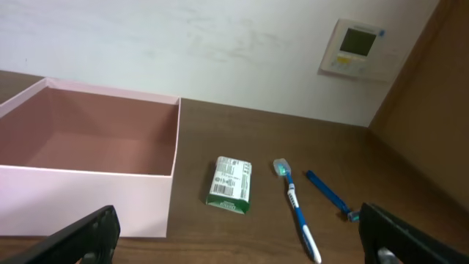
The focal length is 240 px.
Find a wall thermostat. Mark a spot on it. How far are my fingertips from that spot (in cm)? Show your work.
Where the fingertips would meet: at (231, 218), depth ≈ 9.5 cm
Wall thermostat: at (354, 56), depth ≈ 60.1 cm
Ahead = object depth - fingertip depth = 60.1 - 9.5 = 50.6 cm
Right of the fingertips ≈ 31.0 cm
Down from the fingertips ≈ -22.6 cm
Distance = √(ahead² + right² + down²) = √(50.6² + 31.0² + (-22.6)²) = 63.5 cm
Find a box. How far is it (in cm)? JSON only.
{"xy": [89, 135], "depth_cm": 39.5}
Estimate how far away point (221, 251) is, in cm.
26.9
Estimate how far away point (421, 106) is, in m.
0.582
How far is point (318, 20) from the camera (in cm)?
55.2
